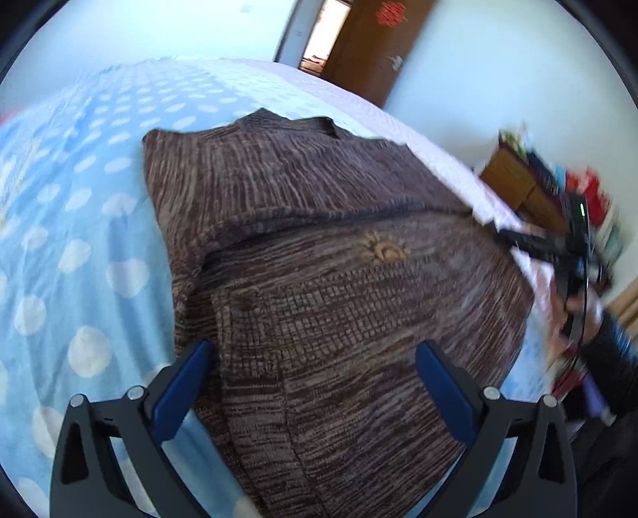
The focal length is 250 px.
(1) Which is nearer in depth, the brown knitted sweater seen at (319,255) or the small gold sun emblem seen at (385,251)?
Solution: brown knitted sweater
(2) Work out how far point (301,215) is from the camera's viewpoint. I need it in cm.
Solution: 16
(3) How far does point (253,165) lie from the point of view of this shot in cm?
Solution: 19
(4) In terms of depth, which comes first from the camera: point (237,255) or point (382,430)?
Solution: point (382,430)
